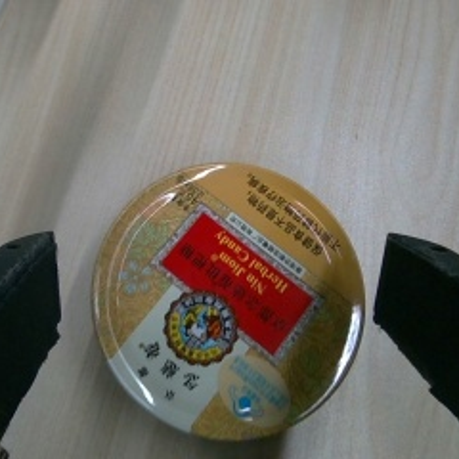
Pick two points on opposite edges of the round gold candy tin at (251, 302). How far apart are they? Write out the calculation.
Physical size ≈ 6.9 cm
Opposite edges: (94, 302), (362, 302)
Size in pixels = 362 − 94 = 268 px
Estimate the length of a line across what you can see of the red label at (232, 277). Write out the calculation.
Physical size ≈ 3.6 cm
Opposite edges: (182, 238), (294, 327)
Size in pixels = √((294 − 182)² + (327 − 238)²) = 143 px
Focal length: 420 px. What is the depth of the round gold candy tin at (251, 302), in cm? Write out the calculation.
Distance = focal length × physical size / size in pixels = 420 × 6.9 / 268 = 10.8 cm
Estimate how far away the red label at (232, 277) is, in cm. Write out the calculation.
Distance = focal length × physical size / size in pixels = 420 × 3.6 / 143 = 10.6 cm
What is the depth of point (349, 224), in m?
0.137
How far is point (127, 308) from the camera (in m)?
0.104
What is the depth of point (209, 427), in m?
0.098
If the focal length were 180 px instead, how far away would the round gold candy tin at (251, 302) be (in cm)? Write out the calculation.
Distance = focal length × physical size / size in pixels = 180 × 6.9 / 268 = 4.6 cm
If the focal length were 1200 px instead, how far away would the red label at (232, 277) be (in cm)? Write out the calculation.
Distance = focal length × physical size / size in pixels = 1200 × 3.6 / 143 = 30.2 cm
